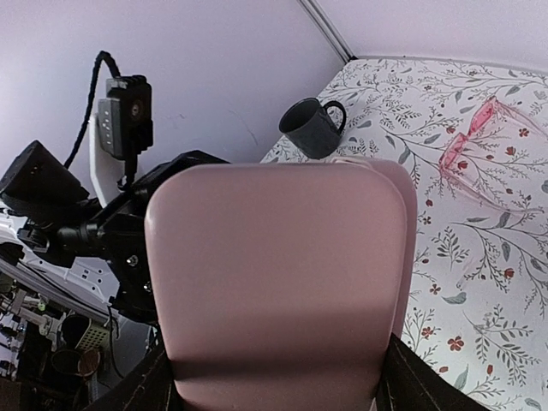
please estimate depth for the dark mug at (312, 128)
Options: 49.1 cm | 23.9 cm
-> 49.1 cm
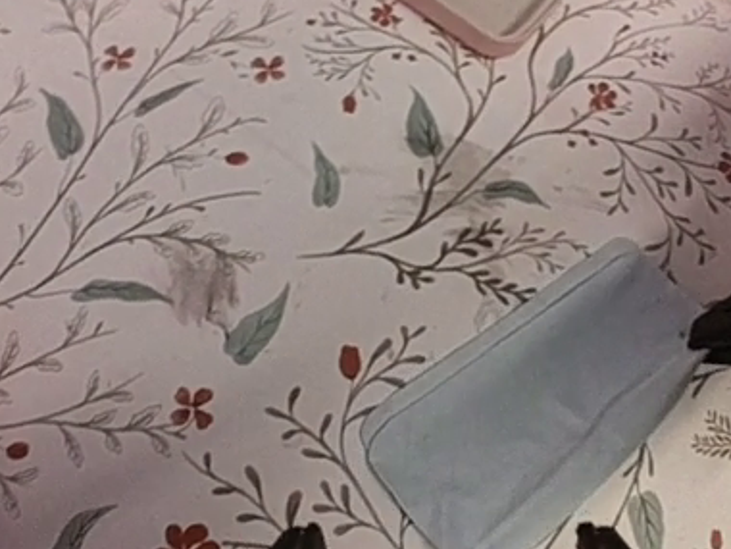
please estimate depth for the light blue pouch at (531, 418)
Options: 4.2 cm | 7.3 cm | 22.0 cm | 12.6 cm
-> 22.0 cm
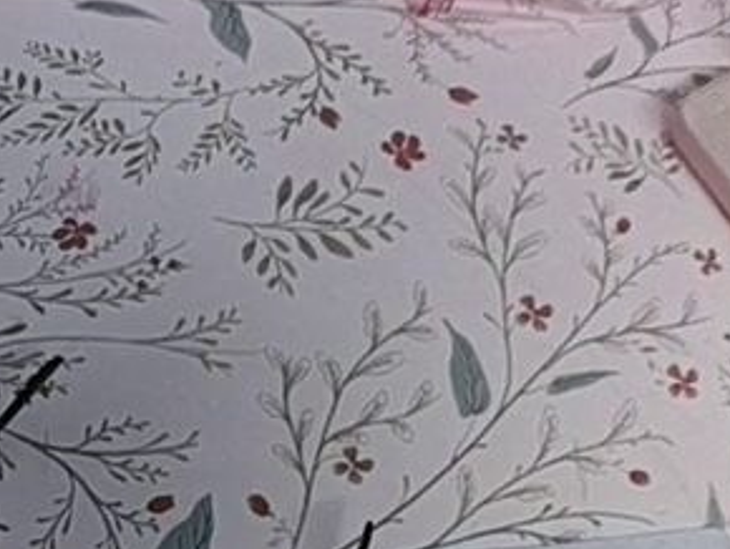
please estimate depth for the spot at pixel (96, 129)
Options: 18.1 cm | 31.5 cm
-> 31.5 cm
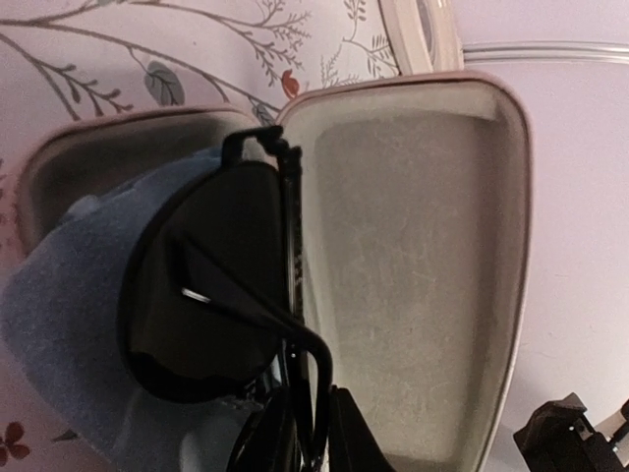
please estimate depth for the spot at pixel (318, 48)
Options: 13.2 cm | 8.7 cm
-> 13.2 cm
